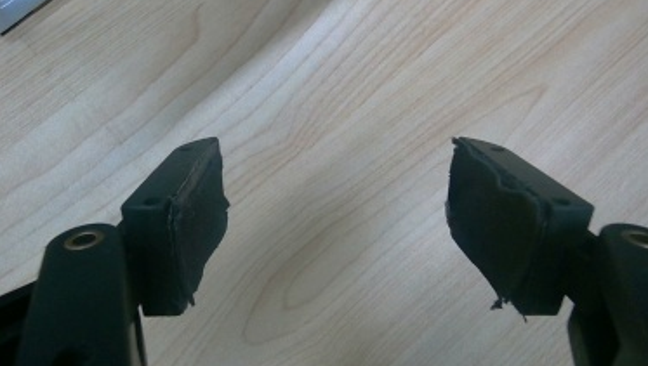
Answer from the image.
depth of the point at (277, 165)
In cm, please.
16.5 cm
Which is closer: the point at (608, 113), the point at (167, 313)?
the point at (167, 313)
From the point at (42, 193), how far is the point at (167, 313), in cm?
12.0 cm
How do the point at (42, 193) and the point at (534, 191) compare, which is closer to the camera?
the point at (534, 191)
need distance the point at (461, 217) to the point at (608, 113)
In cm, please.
12.9 cm
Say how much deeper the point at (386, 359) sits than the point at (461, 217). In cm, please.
5.6 cm
